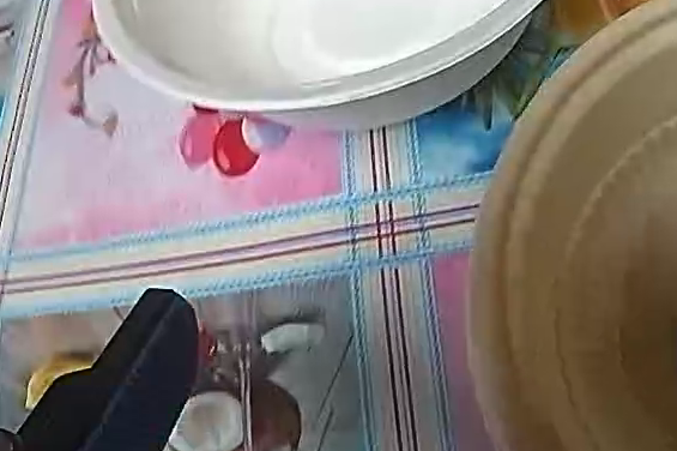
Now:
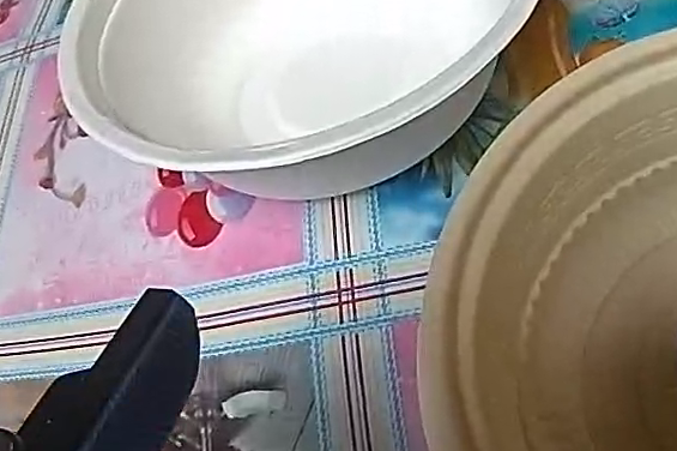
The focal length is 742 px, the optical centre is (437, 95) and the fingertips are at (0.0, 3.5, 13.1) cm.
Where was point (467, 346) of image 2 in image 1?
[513, 293]
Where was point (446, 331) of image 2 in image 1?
[493, 279]
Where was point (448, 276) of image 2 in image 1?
[497, 224]
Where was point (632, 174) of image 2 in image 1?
[675, 116]
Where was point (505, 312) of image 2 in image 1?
[548, 255]
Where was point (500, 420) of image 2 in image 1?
[540, 362]
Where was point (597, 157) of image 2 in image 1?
[641, 101]
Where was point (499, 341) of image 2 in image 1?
[542, 285]
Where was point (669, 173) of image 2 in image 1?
out of view
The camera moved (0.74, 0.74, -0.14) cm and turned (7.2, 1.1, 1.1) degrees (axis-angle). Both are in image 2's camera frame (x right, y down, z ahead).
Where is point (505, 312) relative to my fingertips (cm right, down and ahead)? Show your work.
Match in image 1: (548, 255)
Lens distortion: small
With the camera's turn undone = (548, 255) rotated by (-7.2, -1.1, -1.1) degrees = (541, 353)
Disparity in y = 353 - 312 = 41 px
Pixels from centre = 353 - 95 = 258 px
Depth = (focal length × move down - pixels from centre × move ahead) / disparity = (742 × 0.74 - 258 × (-0.14)) / 41 = (549.08 - (-36.12)) / 41 = 585.2 / 41 = 14.3 cm
Right of the camera = (x - centre x) × depth / focal length = (505 - 437) × 14.3 / 742 = 1.3 cm
Down from the camera = (y - centre y) × depth / focal length = (312 - 95) × 14.3 / 742 = 4.2 cm
From the fingertips = (right, down, depth) - fingertips = (1.3, 4.2, 14.3) - (0.0, 3.5, 13.1) = (1.3, 0.7, 1.2) cm
Is that point where the fingertips would close? maybe
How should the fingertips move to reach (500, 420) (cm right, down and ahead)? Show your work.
Match in image 1: (540, 362)
Lens distortion: too large to triangulate
Depth by eye ≈ 13.5 cm
Right of the camera ≈ 1.2 cm
Down from the camera ≈ 6.4 cm
From the fingertips = (right, down, depth) - fingertips = (1.2, 6.4, 13.5) - (0.0, 3.5, 13.1) = (1.2, 2.9, 0.4) cm
Is that point where the fingertips would close? no
